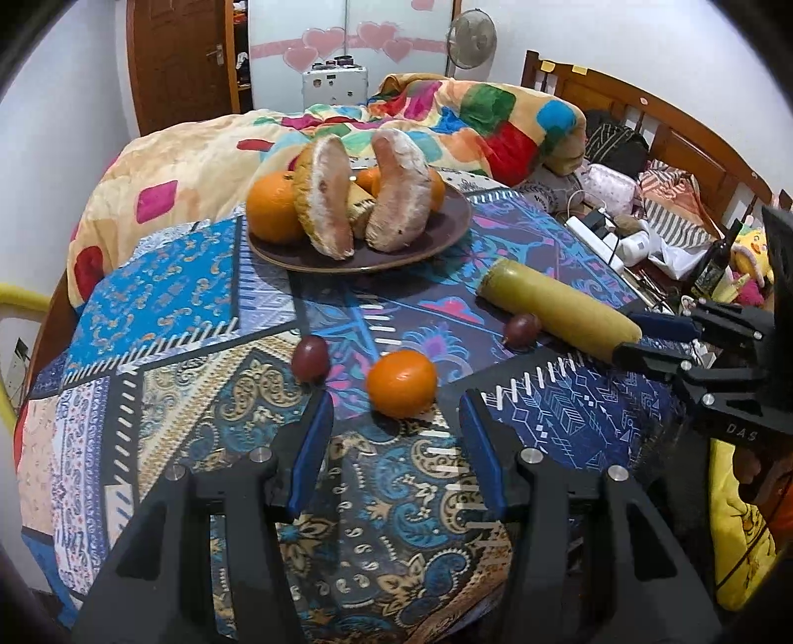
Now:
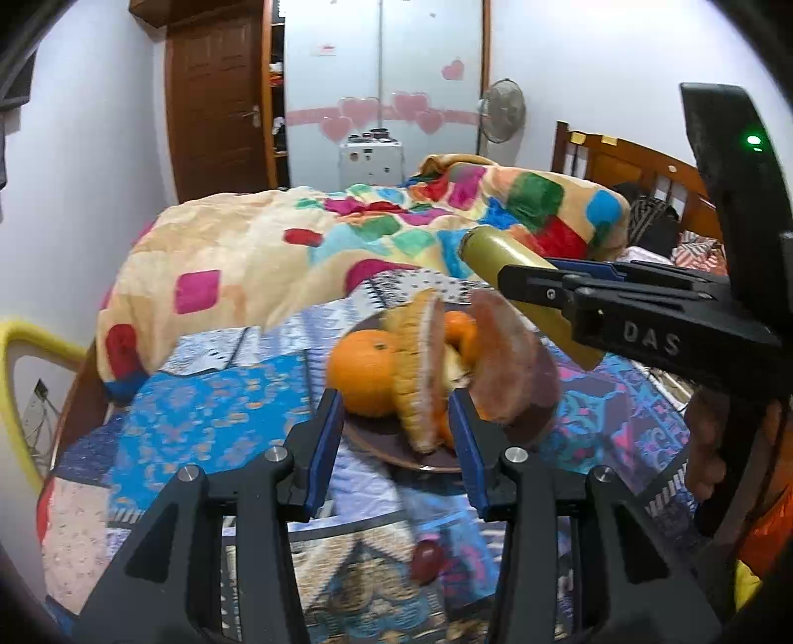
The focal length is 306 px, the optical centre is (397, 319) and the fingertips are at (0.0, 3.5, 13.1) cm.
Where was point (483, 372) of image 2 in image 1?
[383, 195]
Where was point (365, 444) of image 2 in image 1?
[270, 259]
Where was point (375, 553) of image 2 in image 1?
[267, 358]
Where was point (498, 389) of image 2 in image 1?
[395, 206]
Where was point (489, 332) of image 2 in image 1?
[387, 160]
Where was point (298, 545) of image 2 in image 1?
[199, 361]
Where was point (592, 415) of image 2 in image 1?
[512, 256]
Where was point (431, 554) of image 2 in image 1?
[313, 349]
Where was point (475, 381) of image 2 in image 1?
[376, 204]
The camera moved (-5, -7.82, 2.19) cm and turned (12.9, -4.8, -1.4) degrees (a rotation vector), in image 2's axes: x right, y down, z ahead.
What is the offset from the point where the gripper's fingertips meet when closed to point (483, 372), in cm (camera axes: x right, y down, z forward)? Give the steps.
In image 1: (383, 195)
Lens distortion: too large to triangulate
Depth by eye ≈ 20.3 cm
Right of the camera ≈ 6.0 cm
Down from the camera ≈ 3.7 cm
From the fingertips = (right, down, depth) - fingertips = (6.0, 3.7, 20.3) - (0.0, 3.5, 13.1) = (6.0, 0.2, 7.2) cm
Would closing now pinch that exact spot? no
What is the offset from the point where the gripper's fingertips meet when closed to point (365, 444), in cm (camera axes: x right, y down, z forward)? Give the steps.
In image 1: (270, 259)
Lens distortion: too large to triangulate
Depth by eye ≈ 18.2 cm
Right of the camera ≈ -2.1 cm
Down from the camera ≈ 7.9 cm
From the fingertips = (right, down, depth) - fingertips = (-2.1, 7.9, 18.2) - (0.0, 3.5, 13.1) = (-2.1, 4.4, 5.1) cm
Would closing now pinch that exact spot? no
